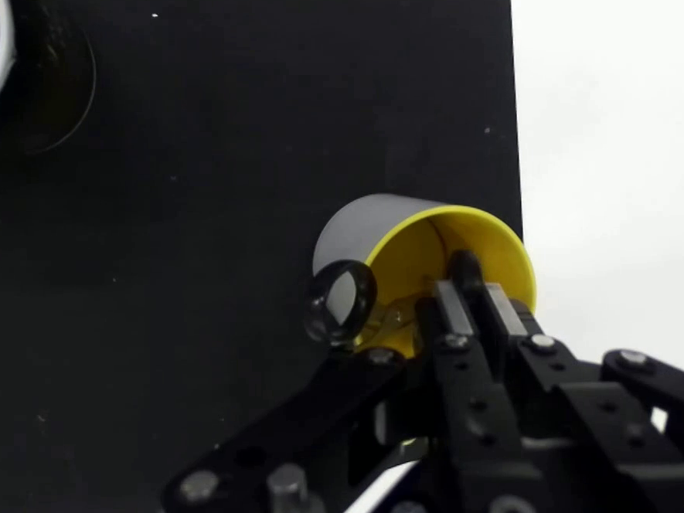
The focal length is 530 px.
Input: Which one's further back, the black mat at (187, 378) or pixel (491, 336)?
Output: the black mat at (187, 378)
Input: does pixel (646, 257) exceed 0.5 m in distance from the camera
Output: no
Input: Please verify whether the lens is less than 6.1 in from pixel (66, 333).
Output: no
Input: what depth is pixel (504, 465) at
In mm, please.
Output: 79 mm
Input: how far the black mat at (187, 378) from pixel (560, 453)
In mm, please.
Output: 247 mm
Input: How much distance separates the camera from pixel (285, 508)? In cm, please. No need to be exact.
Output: 8 cm
